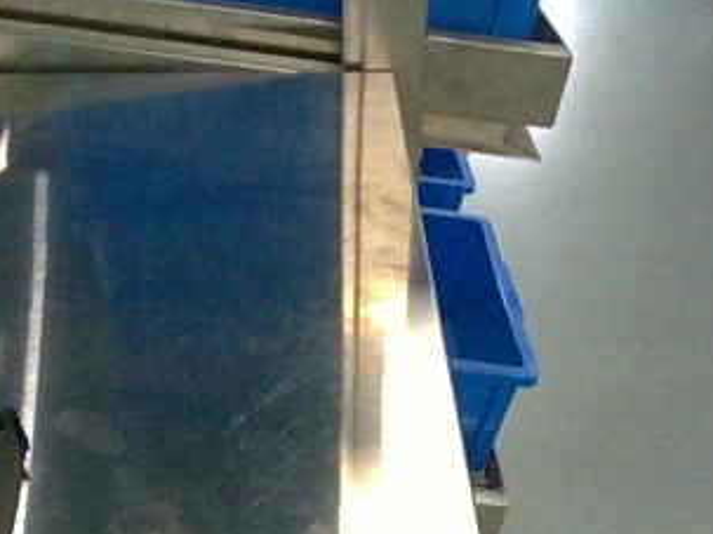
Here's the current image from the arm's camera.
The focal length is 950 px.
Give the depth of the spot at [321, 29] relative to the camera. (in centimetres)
Its depth is about 76.5 centimetres.
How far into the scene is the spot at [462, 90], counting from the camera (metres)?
It's about 0.806 metres away.
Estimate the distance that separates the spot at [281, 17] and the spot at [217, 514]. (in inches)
roughly 19.8 inches
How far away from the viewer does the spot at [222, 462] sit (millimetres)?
Roughly 381 millimetres from the viewpoint.
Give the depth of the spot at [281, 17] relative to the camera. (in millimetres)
762 millimetres.
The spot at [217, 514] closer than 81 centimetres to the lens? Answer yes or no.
Yes.
